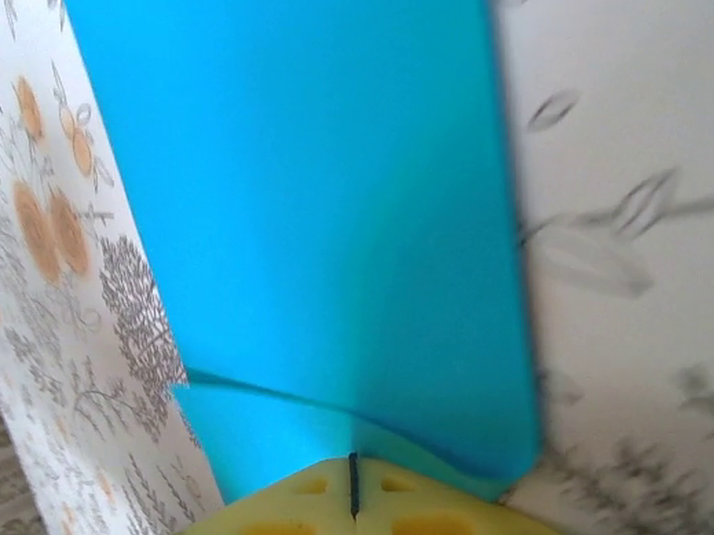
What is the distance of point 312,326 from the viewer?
90mm

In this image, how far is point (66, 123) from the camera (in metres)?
0.145

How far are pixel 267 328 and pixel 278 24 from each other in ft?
0.171

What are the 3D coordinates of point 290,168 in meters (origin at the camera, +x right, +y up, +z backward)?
(-0.010, 0.015, -0.082)

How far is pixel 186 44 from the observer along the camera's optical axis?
0.092 m

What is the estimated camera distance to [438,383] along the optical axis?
0.240 ft

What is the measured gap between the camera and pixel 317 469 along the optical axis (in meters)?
0.083

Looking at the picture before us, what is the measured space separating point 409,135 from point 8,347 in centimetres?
36.8

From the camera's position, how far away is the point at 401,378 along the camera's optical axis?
7.8 cm

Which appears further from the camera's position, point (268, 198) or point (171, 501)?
point (171, 501)

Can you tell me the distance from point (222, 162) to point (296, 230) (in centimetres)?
2.2

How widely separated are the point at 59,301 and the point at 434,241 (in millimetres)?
192

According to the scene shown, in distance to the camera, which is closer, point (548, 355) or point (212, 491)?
point (548, 355)

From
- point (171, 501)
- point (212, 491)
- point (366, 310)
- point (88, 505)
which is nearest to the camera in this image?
point (366, 310)

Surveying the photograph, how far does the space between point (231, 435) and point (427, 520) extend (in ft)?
0.229

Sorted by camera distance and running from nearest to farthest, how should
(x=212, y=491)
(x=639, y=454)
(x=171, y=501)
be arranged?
(x=639, y=454)
(x=212, y=491)
(x=171, y=501)

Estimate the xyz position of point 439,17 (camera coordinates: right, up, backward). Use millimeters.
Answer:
(9, 26, -57)

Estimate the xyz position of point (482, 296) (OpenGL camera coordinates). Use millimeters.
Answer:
(15, -3, -64)

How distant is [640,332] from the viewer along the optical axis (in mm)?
52

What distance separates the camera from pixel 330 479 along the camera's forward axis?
0.262ft

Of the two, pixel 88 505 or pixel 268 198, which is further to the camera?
pixel 88 505

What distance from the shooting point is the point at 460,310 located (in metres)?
0.067

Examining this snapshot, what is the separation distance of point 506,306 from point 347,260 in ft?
0.085
